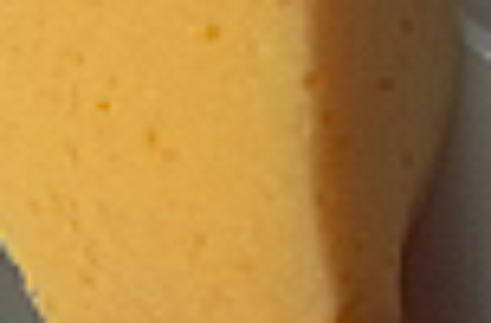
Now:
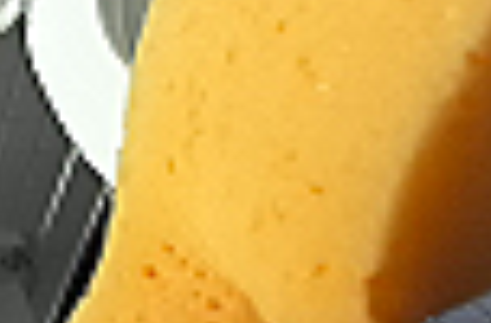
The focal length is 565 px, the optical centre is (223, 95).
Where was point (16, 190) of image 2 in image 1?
out of view
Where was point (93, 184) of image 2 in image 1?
out of view
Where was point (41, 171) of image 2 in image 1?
out of view
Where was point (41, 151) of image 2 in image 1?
out of view
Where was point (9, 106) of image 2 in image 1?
out of view
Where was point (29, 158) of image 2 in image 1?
out of view
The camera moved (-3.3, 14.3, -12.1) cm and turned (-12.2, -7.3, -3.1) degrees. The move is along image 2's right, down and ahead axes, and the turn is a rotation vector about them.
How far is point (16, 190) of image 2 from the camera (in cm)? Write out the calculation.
In image 1: out of view, so can't triangulate
Estimated depth ~ 106.5 cm
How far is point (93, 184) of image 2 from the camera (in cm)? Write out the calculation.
In image 1: out of view, so can't triangulate
Estimated depth ~ 119.4 cm
